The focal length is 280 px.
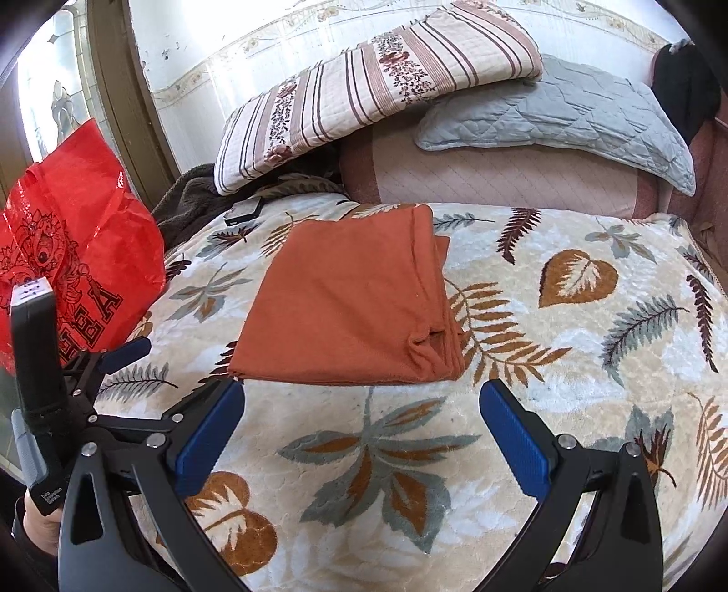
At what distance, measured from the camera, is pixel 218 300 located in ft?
1.349

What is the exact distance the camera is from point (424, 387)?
0.837 feet

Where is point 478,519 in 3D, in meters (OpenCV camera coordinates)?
(0.091, 0.169, 0.152)

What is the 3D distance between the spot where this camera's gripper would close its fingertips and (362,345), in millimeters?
151

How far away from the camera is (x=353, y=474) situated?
204 millimetres

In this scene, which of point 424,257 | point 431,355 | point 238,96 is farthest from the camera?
point 238,96

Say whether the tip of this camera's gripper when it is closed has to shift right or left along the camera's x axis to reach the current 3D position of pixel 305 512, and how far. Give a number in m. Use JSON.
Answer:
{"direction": "left", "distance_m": 0.048}

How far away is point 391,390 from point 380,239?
203 mm

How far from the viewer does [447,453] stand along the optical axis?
20.3 cm

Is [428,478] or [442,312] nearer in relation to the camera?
[428,478]

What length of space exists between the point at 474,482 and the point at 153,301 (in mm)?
592

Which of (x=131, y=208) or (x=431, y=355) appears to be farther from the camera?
(x=131, y=208)

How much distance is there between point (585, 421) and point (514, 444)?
0.190m

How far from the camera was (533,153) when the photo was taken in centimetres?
42.2

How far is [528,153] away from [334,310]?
1.586ft

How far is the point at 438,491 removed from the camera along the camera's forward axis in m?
0.180

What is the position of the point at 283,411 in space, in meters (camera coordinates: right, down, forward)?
(-0.078, 0.112, 0.259)

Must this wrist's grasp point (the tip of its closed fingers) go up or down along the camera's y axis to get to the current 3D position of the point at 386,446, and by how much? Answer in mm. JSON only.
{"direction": "down", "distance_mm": 90}

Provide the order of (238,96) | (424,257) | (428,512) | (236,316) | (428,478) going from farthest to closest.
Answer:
(238,96)
(236,316)
(424,257)
(428,478)
(428,512)

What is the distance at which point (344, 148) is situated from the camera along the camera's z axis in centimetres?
58.6

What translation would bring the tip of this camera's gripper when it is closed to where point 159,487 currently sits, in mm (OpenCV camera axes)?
(-52, 11, -85)

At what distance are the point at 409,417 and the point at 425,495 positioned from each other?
0.245 feet

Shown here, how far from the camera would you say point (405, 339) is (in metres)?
0.273

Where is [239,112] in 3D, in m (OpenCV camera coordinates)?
(-0.317, -0.489, 0.559)

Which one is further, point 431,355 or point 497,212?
point 497,212

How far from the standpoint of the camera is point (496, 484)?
0.559ft

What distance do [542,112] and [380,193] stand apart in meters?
0.390
